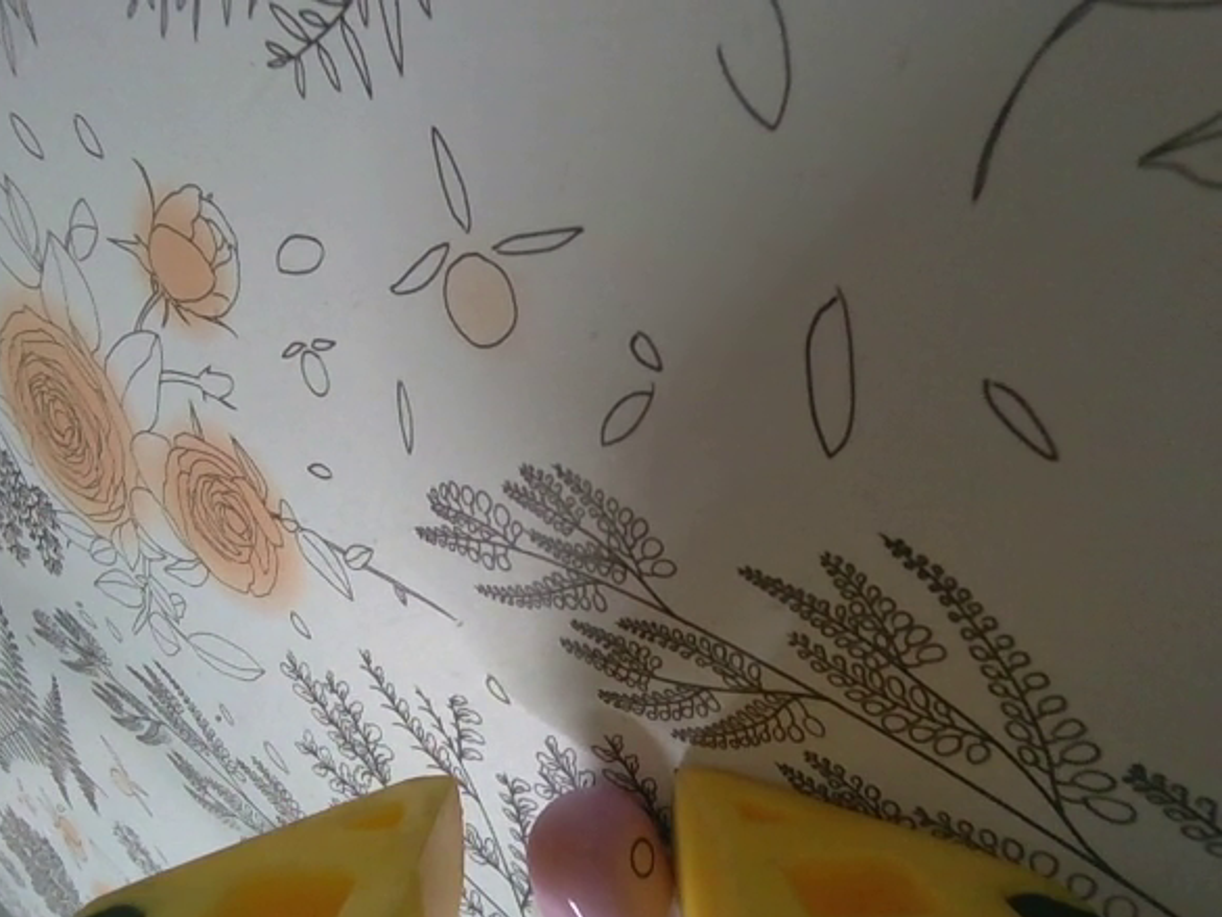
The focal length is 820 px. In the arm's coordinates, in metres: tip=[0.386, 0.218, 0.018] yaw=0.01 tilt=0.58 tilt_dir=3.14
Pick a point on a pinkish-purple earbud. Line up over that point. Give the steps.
Pinkish-purple earbud: pixel (602, 888)
Spot straight below the gripper: (570, 811)
Offset right in the image ≈ 0.008 m
Offset up in the image ≈ -0.003 m
Image right, in the arm's axes = (cos(yaw), sin(yaw)) = (cos(0.01), sin(0.01)) = (1.000, 0.010)
Image up, in the arm's axes = (-sin(yaw), cos(yaw)) = (-0.010, 1.000)
Move = offset right × image right + offset up × image up = 0.008 × (1.000, 0.010) + (-0.003) × (-0.010, 1.000) = (0.008, -0.003) m
Target = tip + move = (0.386, 0.218) + (0.008, -0.003) = (0.394, 0.215) m
Length of the move = √(0.008² + (-0.003)²) = 0.009 m
Lined up to begin with (within 0.02 m)? 0.009 < 0.02, so yes
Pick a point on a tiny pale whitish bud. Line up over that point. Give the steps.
Tiny pale whitish bud: pixel (193, 385)
Spot straight below the gripper: (570, 811)
Offset right in the image ≈ -0.066 m
Offset up in the image ≈ 0.039 m
Image right, in the arm's axes = (cos(yaw), sin(yaw)) = (cos(0.01), sin(0.01)) = (1.000, 0.010)
Image up, in the arm's axes = (-sin(yaw), cos(yaw)) = (-0.010, 1.000)
Move = offset right × image right + offset up × image up = -0.066 × (1.000, 0.010) + 0.039 × (-0.010, 1.000) = (-0.066, 0.038) m
Target = tip + move = (0.386, 0.218) + (-0.066, 0.038) = (0.320, 0.256) m
Length of the move = √((-0.066)² + 0.038²) = 0.076 m
Lined up to begin with (within 0.02 m)? 0.076 ≥ 0.02, so no
